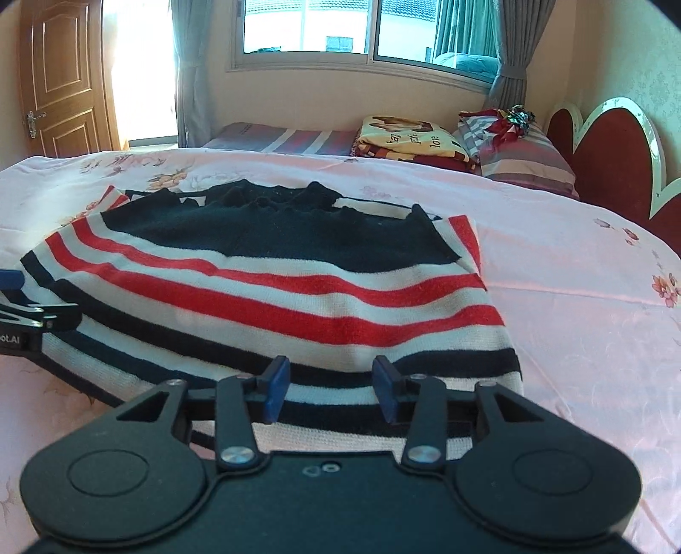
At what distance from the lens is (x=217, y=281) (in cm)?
20.8

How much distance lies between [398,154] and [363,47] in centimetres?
99.0

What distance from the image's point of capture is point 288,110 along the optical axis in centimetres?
167.5

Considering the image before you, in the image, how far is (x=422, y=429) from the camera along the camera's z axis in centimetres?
6.8

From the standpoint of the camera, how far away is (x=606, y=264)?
30.6 cm

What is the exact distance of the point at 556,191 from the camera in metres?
1.01

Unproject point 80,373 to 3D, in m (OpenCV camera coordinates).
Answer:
(-0.173, 0.057, 0.160)

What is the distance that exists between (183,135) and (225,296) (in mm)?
2021

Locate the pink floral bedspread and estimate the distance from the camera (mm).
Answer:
(574, 298), 256 mm

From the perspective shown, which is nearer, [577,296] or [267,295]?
[267,295]

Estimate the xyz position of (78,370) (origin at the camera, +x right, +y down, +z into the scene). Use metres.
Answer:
(-0.176, 0.055, 0.161)

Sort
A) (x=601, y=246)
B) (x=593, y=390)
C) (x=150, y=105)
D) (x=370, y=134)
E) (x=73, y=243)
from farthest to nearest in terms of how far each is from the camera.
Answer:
(x=150, y=105), (x=370, y=134), (x=601, y=246), (x=73, y=243), (x=593, y=390)

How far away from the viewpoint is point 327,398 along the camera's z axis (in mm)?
167

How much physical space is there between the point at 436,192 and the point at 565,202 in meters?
0.27

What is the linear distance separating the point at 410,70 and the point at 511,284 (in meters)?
1.75

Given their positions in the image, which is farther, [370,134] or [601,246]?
[370,134]

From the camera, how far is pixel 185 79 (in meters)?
1.47

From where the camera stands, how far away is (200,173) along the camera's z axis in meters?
0.42
